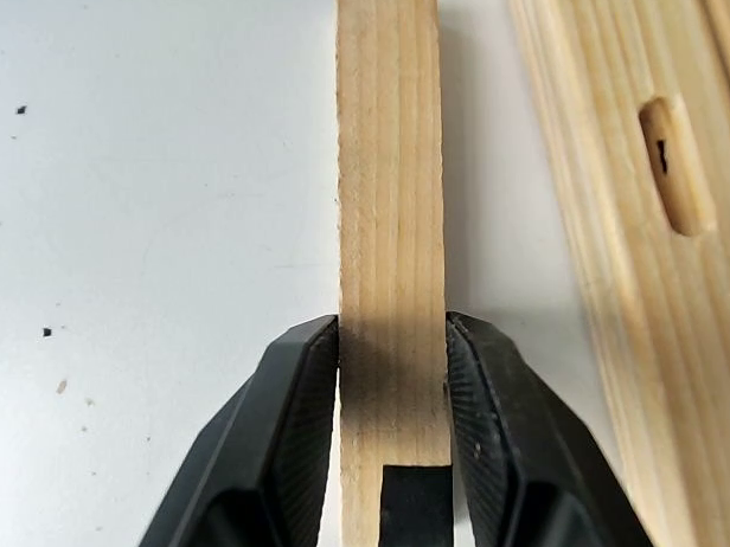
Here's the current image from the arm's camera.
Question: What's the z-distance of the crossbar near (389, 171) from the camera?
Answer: 10.1 centimeters

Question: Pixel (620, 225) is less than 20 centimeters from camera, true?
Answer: yes

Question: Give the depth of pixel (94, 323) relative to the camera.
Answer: 11.4 centimeters

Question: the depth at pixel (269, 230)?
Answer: 12.0 centimeters

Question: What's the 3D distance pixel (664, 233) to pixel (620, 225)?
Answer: 1.2 centimeters

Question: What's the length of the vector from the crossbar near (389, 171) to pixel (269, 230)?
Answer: 4.5 centimeters

